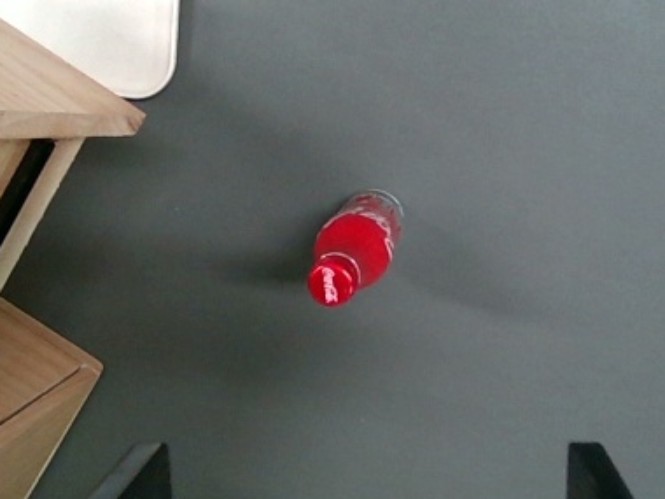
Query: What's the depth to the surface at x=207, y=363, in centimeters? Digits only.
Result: 63.2
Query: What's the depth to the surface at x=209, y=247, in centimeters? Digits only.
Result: 60.5
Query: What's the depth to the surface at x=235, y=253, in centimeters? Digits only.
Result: 60.1
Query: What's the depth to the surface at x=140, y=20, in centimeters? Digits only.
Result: 56.4
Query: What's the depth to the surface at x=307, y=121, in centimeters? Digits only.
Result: 56.2
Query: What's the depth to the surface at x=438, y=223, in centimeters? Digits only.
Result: 56.2
